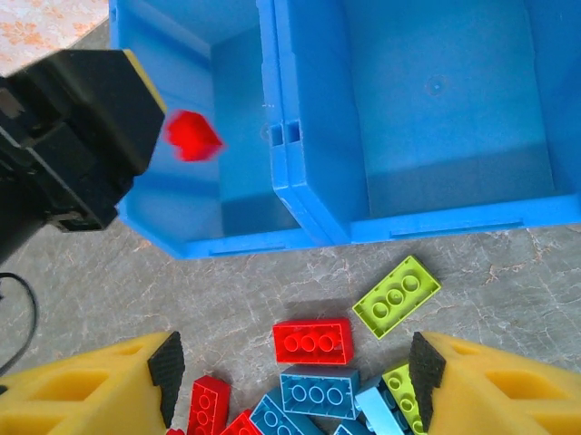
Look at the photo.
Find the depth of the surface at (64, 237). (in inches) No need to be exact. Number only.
20
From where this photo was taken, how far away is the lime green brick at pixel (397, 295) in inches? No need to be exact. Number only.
11
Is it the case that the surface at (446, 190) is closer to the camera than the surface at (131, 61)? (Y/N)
N.
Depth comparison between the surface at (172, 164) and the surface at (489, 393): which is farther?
surface at (172, 164)
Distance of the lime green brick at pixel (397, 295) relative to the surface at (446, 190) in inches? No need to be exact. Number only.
3
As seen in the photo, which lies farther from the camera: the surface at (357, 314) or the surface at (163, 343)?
surface at (357, 314)
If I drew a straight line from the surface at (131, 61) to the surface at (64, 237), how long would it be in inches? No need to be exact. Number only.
17
